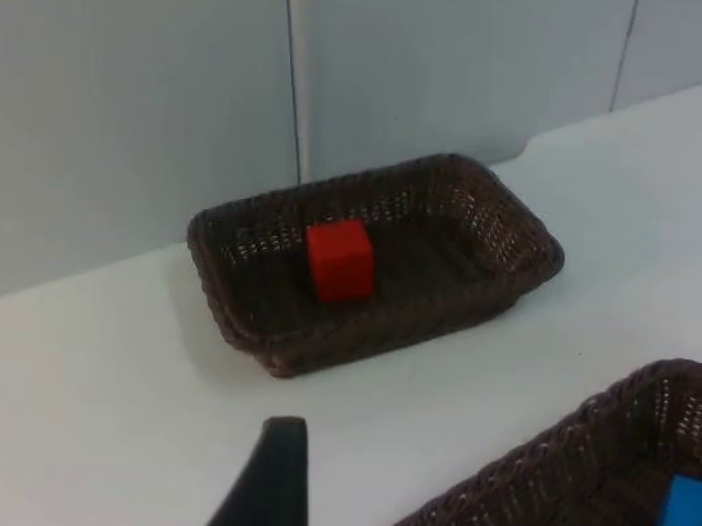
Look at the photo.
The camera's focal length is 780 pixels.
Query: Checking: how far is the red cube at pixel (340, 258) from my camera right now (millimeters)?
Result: 665mm
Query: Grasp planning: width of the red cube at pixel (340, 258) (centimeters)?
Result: 5.5cm
